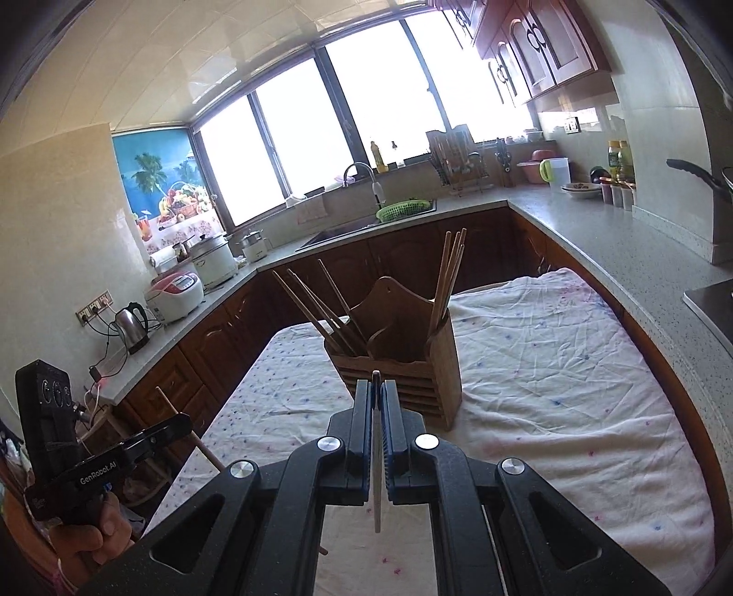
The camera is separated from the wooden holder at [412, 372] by 284 millimetres.
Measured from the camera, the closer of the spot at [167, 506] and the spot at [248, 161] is the spot at [167, 506].
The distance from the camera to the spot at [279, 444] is 374 millimetres.
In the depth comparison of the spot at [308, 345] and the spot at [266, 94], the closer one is the spot at [308, 345].
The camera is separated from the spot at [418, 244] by 1244 millimetres.
